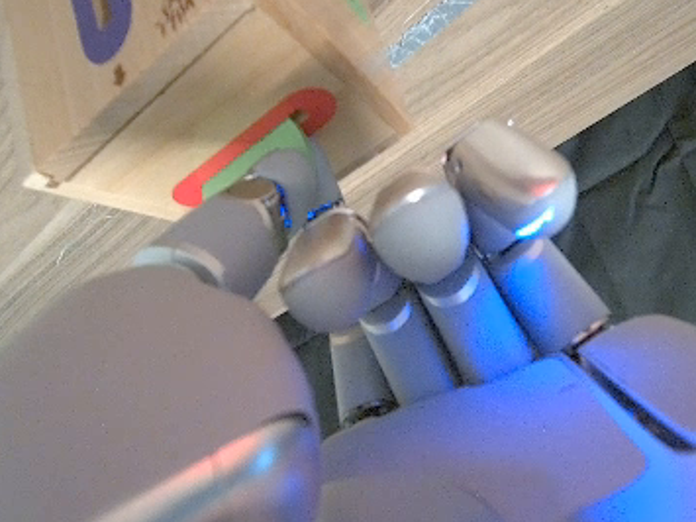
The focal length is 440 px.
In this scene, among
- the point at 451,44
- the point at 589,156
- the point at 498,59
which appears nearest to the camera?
the point at 451,44

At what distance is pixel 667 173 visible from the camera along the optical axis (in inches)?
16.55

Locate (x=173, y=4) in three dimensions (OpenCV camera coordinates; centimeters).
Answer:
(-3.9, -5.4, 11.2)

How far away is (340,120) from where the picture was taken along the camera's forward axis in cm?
14.9

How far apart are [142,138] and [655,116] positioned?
1.620ft

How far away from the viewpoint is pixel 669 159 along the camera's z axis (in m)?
0.420

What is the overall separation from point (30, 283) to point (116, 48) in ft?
0.994

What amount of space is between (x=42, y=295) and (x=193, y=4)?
1.147 feet

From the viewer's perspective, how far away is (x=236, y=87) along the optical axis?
0.420 ft

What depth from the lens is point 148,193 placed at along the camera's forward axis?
0.157m

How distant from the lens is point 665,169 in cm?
42.1

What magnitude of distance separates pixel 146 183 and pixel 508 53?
0.831 ft

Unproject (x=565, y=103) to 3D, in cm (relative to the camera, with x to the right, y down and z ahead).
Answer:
(20.0, -13.2, 38.1)

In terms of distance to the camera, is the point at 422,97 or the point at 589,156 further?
the point at 589,156

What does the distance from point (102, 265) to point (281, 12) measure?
12.55 inches

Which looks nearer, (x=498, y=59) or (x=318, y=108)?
(x=318, y=108)

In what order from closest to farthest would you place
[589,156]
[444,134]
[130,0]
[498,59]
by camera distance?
[130,0], [498,59], [444,134], [589,156]

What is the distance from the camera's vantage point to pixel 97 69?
0.128 meters

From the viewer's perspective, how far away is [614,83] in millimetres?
379

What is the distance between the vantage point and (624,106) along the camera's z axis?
1.456 ft

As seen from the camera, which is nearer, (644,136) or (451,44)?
(451,44)

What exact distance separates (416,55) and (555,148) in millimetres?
288

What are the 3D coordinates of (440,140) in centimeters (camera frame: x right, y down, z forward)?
(8.1, -9.4, 37.1)
